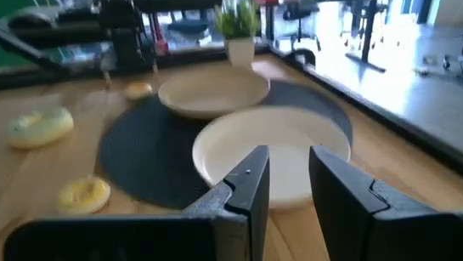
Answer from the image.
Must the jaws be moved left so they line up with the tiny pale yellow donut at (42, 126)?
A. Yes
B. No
A. Yes
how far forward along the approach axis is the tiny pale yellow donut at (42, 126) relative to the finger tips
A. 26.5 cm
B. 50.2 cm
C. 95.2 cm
A. 26.5 cm
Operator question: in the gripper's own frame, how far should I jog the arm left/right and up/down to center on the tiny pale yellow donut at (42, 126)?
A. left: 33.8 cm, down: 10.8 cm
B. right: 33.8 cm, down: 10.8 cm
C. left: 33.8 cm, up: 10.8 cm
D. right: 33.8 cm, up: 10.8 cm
A. left: 33.8 cm, down: 10.8 cm
